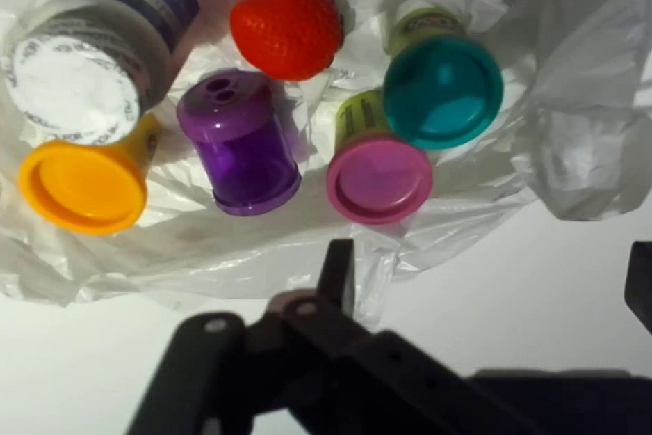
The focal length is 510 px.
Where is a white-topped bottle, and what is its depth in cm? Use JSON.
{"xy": [78, 87], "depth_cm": 16.2}
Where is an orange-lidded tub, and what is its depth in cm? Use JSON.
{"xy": [85, 188], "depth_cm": 23.0}
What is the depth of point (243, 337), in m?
0.107
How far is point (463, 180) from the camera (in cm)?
24.9
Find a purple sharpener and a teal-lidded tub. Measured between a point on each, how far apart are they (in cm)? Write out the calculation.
Purple sharpener: at (242, 149), depth ~ 23.8 cm
Teal-lidded tub: at (443, 92), depth ~ 21.1 cm
Offset in the image plane ~ 9.4 cm
Depth offset = 23.8 - 21.1 = 2.7 cm
Straight-line distance = sqrt(offset in the image plane**2 + depth offset**2) = sqrt(9.4**2 + 2.7**2) = 9.8 cm
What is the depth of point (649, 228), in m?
0.372
